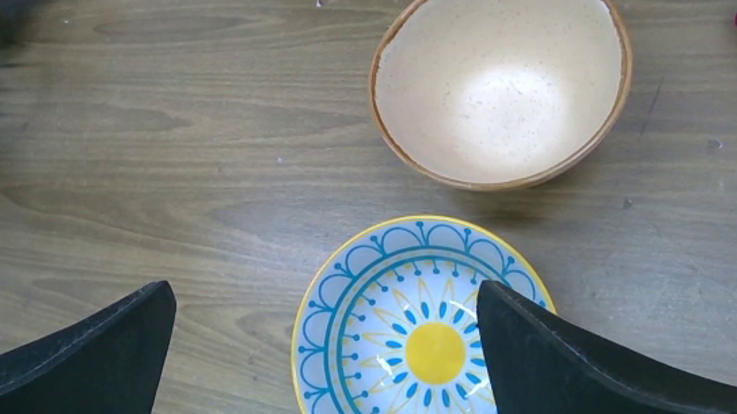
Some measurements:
For the next grasp on the sun-patterned bowl located at 390,376, shift left or shift right? Answer in JSON.
Answer: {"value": "right"}
For the next grasp on the cream bowl located at 501,72, shift left or shift right? Answer in JSON.
Answer: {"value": "right"}
Determine the axial distance between the fingertips and the cream bowl located at 501,72. Measure in mm. No need to be exact. Answer in JSON.
Answer: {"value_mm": 170}
How far to go forward till I'm level with the sun-patterned bowl located at 390,376 in mm? No need to be exact. Answer in JSON.
Answer: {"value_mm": 37}
